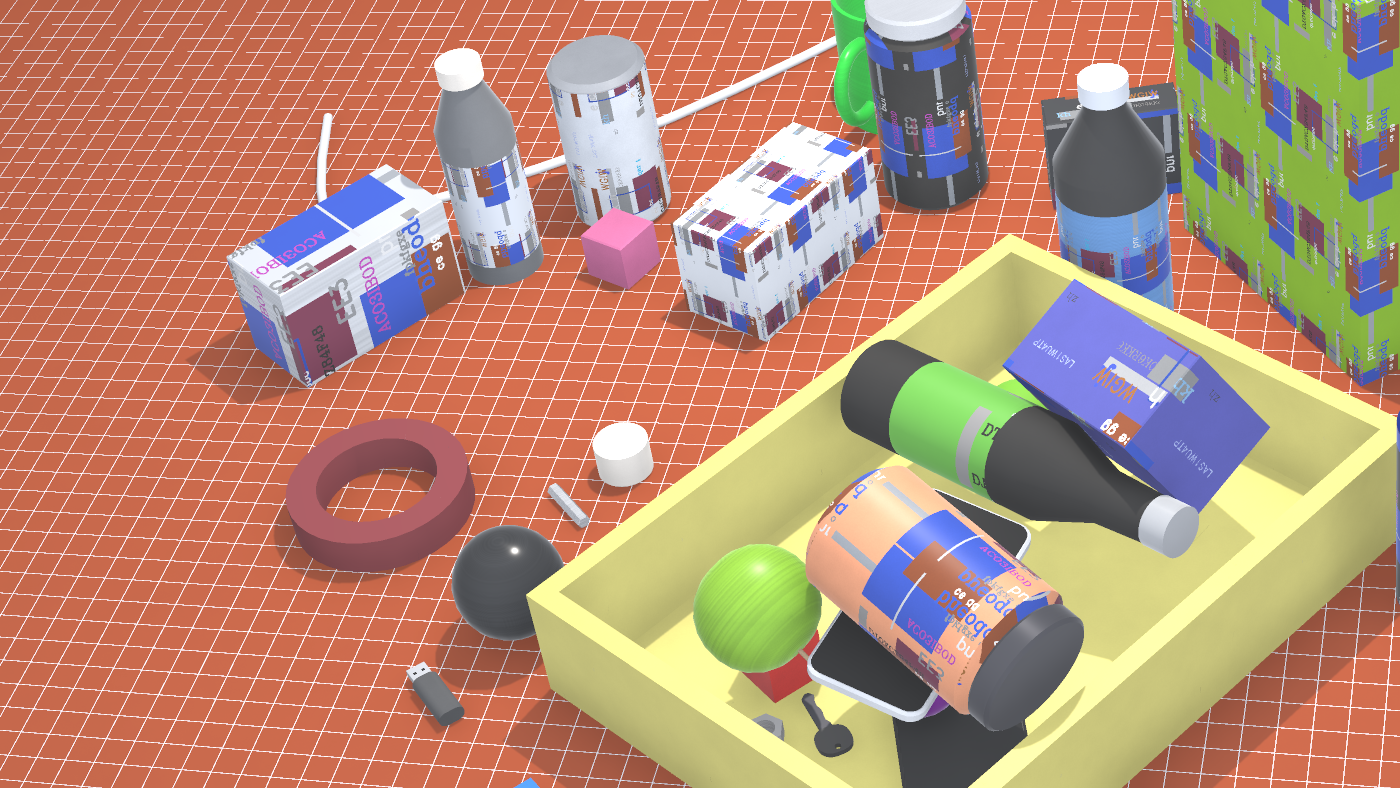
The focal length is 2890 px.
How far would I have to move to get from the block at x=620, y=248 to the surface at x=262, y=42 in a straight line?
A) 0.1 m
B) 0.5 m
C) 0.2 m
B
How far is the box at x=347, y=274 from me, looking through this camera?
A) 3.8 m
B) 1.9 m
B
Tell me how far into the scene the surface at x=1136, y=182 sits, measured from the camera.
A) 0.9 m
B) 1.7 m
B
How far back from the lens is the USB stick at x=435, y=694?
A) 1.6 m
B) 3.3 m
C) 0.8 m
A
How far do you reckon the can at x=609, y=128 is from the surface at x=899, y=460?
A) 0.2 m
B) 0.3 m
B
